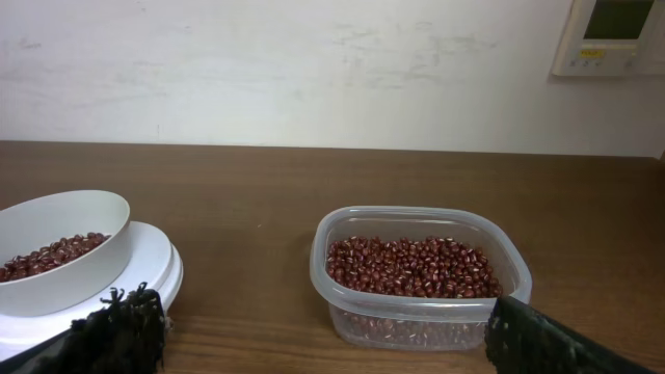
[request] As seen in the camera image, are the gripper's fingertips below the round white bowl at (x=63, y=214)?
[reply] yes
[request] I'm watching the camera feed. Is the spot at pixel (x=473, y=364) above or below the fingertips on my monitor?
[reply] below
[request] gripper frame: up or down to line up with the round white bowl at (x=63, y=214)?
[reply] down
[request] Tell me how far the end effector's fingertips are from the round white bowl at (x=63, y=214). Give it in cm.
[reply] approx. 33.1 centimeters
